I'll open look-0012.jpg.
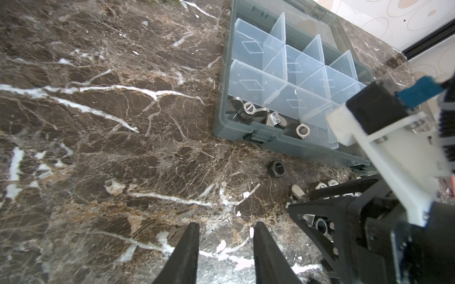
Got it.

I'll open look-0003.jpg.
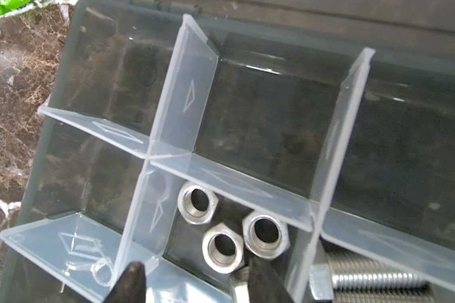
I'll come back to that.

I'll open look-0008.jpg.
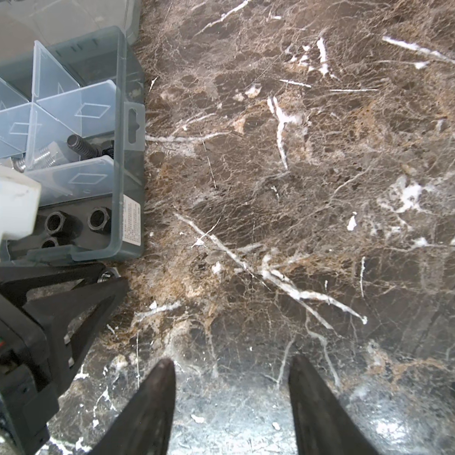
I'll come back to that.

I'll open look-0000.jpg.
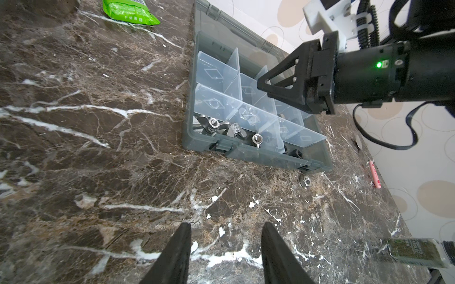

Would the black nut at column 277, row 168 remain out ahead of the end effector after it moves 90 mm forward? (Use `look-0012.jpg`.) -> yes
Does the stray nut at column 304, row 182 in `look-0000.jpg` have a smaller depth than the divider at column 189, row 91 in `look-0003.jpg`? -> no
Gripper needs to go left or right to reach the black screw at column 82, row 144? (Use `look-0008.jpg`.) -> left
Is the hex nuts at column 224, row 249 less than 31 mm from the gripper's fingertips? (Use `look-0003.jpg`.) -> no
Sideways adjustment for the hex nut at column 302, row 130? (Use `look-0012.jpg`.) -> right by 115 mm
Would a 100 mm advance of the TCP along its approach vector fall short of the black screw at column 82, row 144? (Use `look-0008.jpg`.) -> yes
